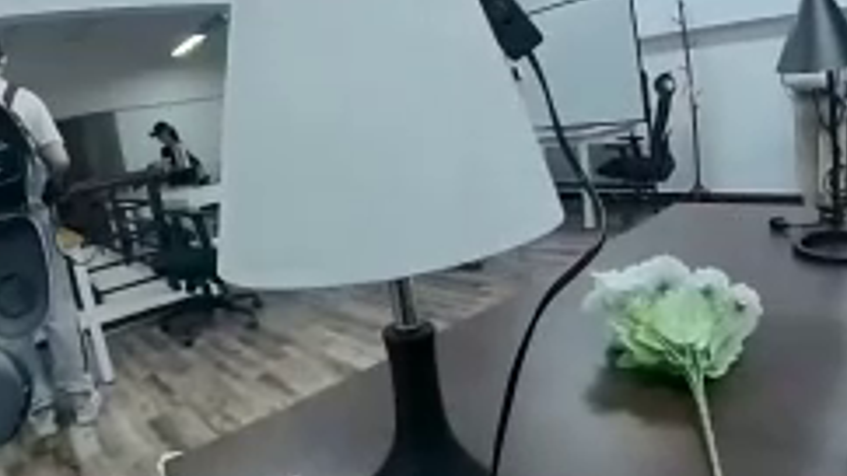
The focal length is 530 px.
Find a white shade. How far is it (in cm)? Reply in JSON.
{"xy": [376, 152], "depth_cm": 24.5}
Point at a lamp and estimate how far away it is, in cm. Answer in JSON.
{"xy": [820, 57], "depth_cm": 58.1}
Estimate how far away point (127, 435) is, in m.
1.90
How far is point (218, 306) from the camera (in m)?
3.25
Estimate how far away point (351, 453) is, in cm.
43.3
